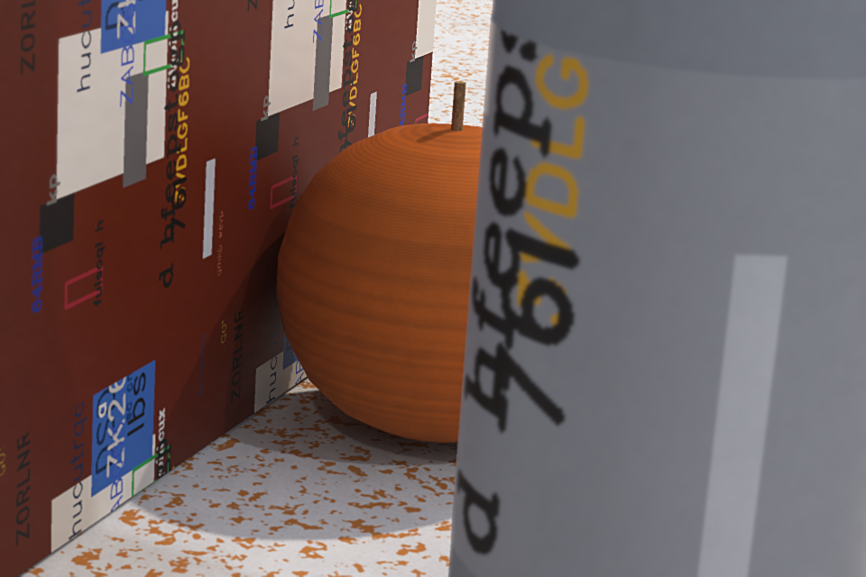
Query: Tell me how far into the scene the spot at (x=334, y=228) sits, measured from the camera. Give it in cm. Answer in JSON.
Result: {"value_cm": 41.0}
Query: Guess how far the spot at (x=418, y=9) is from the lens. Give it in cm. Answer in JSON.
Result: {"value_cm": 49.6}
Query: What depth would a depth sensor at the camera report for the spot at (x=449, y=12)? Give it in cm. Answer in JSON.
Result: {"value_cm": 100.2}
